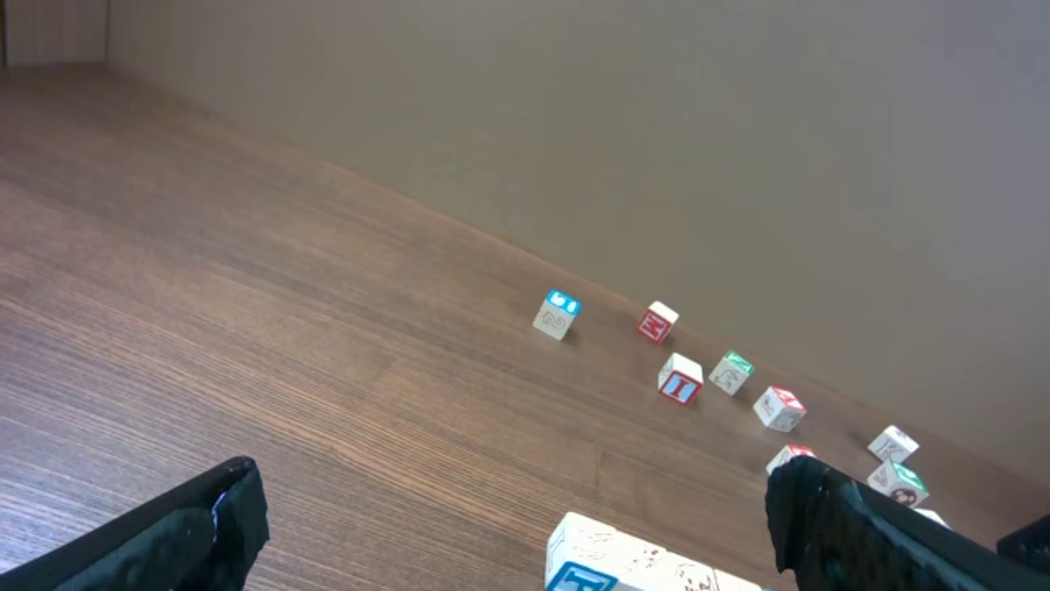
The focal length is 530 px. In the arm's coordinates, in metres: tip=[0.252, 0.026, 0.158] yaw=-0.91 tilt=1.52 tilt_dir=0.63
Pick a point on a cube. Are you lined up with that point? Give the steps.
Cube: pixel (560, 311)
Going straight down, the gripper lands: below the picture
Gap right in the picture ≈ 0.095 m
Gap up in the picture ≈ 0.344 m
Picture right, in the arm's axes = (cos(yaw), sin(yaw)) = (cos(-0.91), sin(-0.91)) = (0.614, -0.790)
Picture up, in the arm's axes = (-sin(yaw), cos(yaw)) = (0.790, 0.614)
Move = gap right × picture right + gap up × picture up = 0.095 × (0.614, -0.790) + 0.344 × (0.790, 0.614) = (0.330, 0.136) m
Goal = tip + move = (0.252, 0.026) + (0.330, 0.136) = (0.582, 0.162) m
Distance to move = √(0.330² + 0.136²) = 0.357 m
Lined up (within 0.02 m)? 0.357 ≥ 0.02, so no
